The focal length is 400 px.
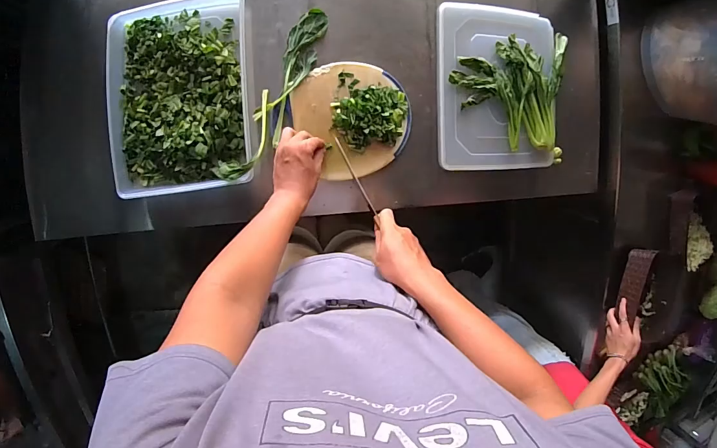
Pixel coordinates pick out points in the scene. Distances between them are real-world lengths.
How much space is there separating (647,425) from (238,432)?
1.575m

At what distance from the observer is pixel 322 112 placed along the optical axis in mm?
736

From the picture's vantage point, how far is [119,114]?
0.652 metres

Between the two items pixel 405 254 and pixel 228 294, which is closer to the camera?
pixel 228 294

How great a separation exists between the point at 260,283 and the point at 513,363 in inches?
13.29

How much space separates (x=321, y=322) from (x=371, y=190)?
41.1cm

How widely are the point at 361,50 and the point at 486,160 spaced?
34.5cm

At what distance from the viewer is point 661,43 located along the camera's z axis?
66.1 centimetres

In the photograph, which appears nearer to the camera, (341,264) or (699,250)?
(341,264)

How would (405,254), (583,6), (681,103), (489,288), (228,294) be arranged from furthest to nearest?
(489,288) > (583,6) > (681,103) > (405,254) > (228,294)

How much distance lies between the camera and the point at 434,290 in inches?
22.44

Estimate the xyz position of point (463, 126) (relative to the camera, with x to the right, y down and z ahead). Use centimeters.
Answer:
(21.2, -20.0, 77.9)

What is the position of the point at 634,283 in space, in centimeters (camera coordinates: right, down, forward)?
(67.0, 15.4, 80.1)

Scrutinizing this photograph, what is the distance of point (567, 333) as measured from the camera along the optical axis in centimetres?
106.8

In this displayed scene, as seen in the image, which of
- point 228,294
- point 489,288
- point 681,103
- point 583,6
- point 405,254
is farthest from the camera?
point 489,288

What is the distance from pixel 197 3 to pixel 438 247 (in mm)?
1280

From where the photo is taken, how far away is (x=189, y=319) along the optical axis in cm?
36.1

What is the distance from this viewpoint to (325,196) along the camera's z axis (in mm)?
797

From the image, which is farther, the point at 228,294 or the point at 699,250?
the point at 699,250

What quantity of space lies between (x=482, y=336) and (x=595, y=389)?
0.477 m

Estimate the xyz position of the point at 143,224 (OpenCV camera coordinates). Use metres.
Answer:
(-0.893, 0.006, 1.471)

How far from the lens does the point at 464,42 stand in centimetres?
73.3

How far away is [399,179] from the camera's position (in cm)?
81.8
